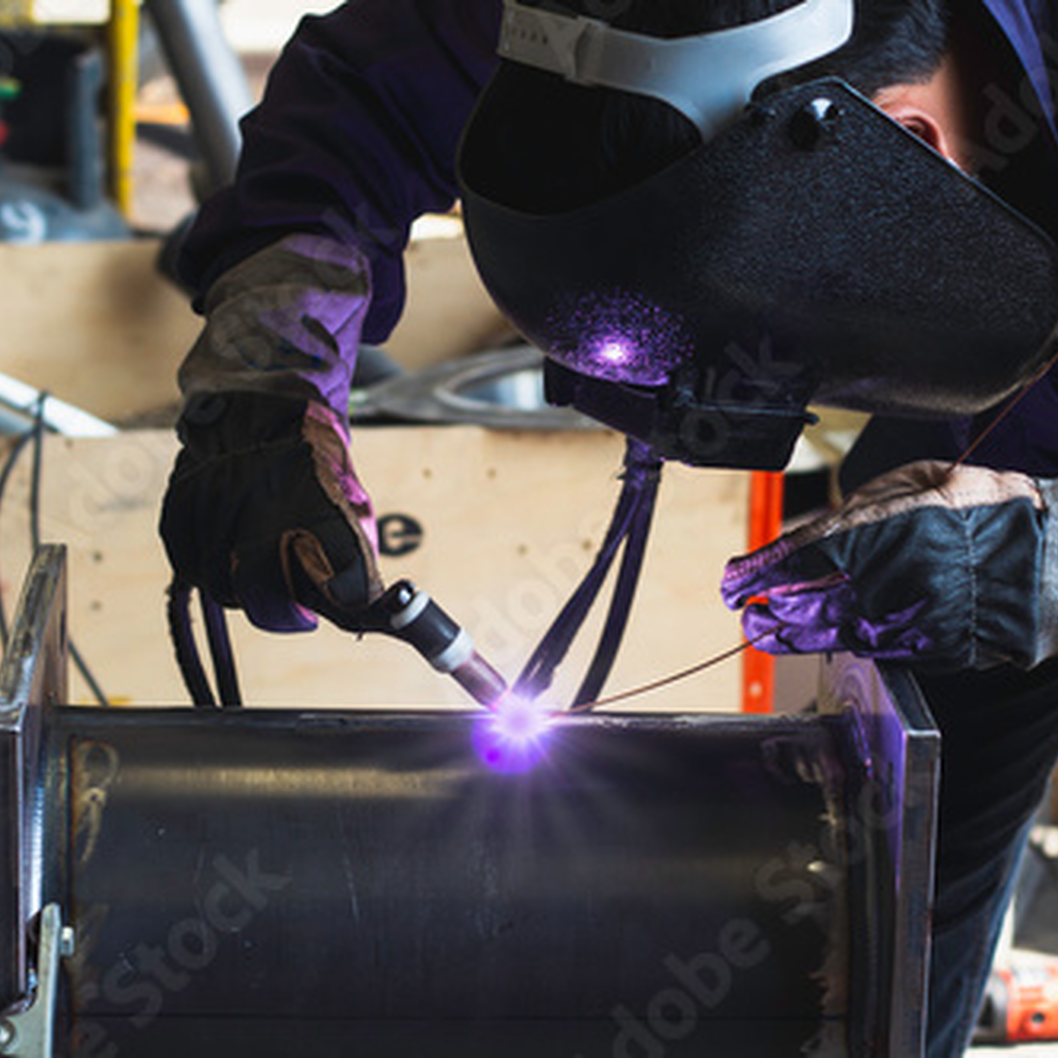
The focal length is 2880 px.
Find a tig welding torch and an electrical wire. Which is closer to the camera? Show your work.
Tig welding torch: at (376, 617), depth ≈ 157.8 cm
Electrical wire: at (33, 529), depth ≈ 228.1 cm
Comparison: 157.8 < 228.1
Closer to the camera: tig welding torch
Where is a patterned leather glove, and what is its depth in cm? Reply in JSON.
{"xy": [274, 443], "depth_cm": 161.8}
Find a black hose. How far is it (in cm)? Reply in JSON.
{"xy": [595, 583], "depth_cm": 172.3}
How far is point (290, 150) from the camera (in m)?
1.703
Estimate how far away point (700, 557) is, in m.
2.435
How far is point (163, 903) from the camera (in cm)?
149.1
